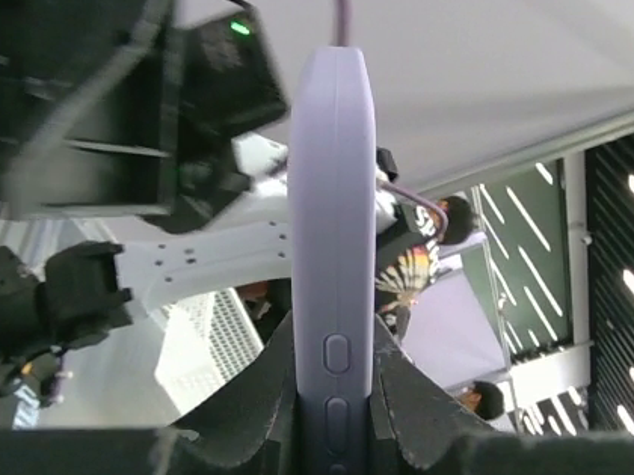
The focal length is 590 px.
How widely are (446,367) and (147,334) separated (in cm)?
351.6

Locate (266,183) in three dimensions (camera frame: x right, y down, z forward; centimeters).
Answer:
(-3.7, -4.0, 44.3)

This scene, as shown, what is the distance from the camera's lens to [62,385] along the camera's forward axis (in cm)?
66.3

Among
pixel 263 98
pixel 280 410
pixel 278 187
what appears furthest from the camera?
pixel 278 187

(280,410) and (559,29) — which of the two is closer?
(280,410)

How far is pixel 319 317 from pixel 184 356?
0.89m

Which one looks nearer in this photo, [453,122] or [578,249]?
[453,122]

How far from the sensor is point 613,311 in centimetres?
439.8

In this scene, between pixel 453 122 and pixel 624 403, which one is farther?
pixel 624 403

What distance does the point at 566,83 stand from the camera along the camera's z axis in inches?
33.52

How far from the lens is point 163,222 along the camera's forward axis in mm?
386

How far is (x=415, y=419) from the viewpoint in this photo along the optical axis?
79 millimetres

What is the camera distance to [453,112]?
2.818 feet

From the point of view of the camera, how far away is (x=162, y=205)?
244 millimetres

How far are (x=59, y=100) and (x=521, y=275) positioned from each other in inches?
177.67

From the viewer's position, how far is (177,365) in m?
0.93

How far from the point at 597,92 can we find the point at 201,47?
737 mm

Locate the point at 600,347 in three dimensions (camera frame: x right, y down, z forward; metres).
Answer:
(2.240, 0.871, 4.553)

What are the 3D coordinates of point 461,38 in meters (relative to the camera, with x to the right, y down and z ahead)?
(0.193, -0.265, 0.787)

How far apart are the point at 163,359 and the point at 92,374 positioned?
7.94 inches

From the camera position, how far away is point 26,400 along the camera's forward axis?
0.60 meters

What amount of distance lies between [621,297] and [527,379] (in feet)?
3.00

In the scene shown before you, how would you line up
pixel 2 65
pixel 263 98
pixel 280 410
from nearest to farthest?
pixel 280 410
pixel 2 65
pixel 263 98
